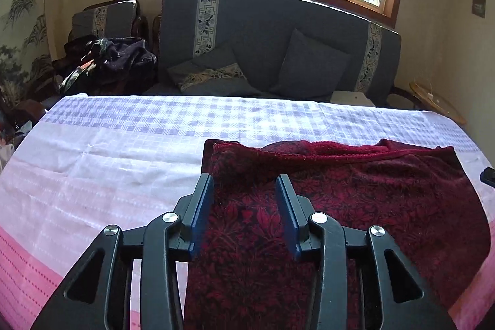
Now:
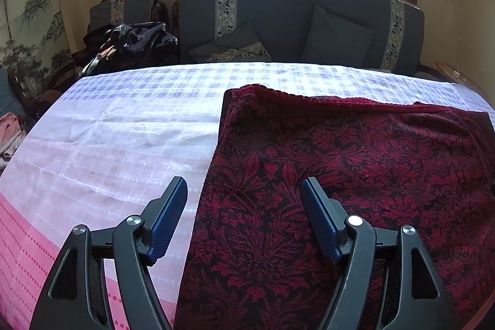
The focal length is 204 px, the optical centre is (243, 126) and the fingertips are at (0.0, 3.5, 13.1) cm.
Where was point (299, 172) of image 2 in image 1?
[271, 215]
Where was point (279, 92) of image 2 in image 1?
[255, 150]
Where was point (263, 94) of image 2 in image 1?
[241, 153]
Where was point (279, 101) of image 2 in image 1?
[254, 158]
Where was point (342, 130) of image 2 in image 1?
[307, 181]
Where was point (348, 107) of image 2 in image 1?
[313, 161]
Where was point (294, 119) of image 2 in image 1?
[266, 173]
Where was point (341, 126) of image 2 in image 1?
[306, 178]
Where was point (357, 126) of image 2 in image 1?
[320, 178]
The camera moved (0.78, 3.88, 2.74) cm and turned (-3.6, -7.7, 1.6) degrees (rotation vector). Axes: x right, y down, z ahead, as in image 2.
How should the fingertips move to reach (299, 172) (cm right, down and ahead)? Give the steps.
In image 1: (271, 215)
Lens distortion: too large to triangulate
Estimated depth: about 12.9 cm
Right of the camera: about 3.7 cm
Down from the camera: about 3.0 cm
From the fingertips = (right, down, depth) - fingertips = (3.7, 3.0, 12.9) - (0.0, 3.5, 13.1) = (3.7, -0.5, -0.2) cm
Would closing now pinch that exact spot? maybe
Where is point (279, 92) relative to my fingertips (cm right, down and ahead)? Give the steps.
In image 1: (255, 150)
Lens distortion: small
Without the rotation = (255, 150) rotated by (3.6, 7.7, -1.6) degrees = (283, 137)
Shift in y = 137 - 92 = 45 px
Pixels from centre = 137 - 126 = 11 px
Depth = (focal length * move down - pixels from centre * move ahead) / shift = (204 * 3.88 - 11 * 2.74) / 45 = (791.52 - 30.14) / 45 = 761.38 / 45 = 16.9 cm
Right of the camera = (x - centre x) * depth / focal length = (279 - 243) * 16.9 / 204 = 3.0 cm
Down from the camera = (y - centre y) * depth / focal length = (92 - 126) * 16.9 / 204 = -2.8 cm
From the fingertips = (right, down, depth) - fingertips = (3.0, -2.8, 16.9) - (0.0, 3.5, 13.1) = (3.0, -6.3, 3.8) cm
Would closing now pinch that exact spot? no
